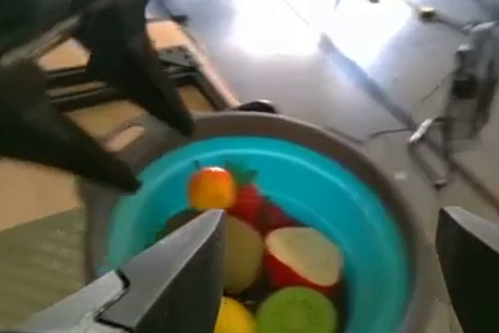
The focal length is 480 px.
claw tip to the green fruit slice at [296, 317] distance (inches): 7.5
